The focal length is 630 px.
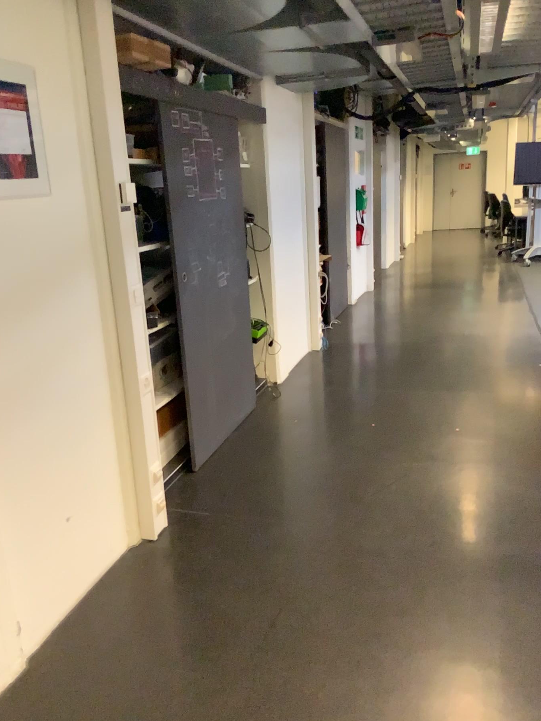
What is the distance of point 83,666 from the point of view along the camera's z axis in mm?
2070

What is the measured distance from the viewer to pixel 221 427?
12.7ft

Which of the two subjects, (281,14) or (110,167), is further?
(281,14)

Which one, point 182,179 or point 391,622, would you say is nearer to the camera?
point 391,622

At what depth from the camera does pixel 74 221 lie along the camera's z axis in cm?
233

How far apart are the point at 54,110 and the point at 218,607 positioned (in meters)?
1.86

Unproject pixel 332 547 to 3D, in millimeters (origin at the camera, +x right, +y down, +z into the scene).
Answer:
(258, 783, 2670)

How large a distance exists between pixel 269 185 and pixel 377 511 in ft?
8.72

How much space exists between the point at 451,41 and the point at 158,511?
101 inches

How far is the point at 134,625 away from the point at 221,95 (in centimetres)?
288

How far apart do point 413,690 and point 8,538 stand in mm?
1332

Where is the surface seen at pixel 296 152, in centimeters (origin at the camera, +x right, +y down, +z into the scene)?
(20, -163, 495)

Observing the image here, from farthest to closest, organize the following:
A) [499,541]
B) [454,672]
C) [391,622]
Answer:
1. [499,541]
2. [391,622]
3. [454,672]

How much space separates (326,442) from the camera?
12.3 ft

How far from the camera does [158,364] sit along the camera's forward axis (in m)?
3.32

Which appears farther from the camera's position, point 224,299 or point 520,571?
point 224,299

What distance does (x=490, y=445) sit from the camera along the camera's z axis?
3568 mm

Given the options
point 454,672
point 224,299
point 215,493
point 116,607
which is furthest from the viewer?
point 224,299

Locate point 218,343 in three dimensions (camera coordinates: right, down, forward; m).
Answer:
(-0.31, -0.10, 3.77)

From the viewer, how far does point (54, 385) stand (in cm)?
224

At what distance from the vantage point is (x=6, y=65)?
195 centimetres

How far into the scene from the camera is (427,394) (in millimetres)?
4446

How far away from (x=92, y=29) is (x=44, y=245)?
84 cm
